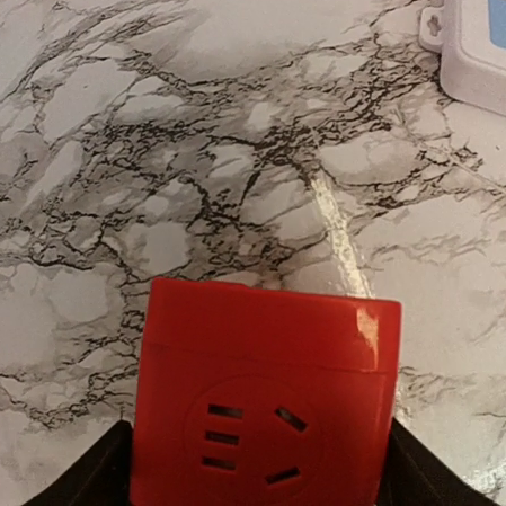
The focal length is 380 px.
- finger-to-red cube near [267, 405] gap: 27 mm
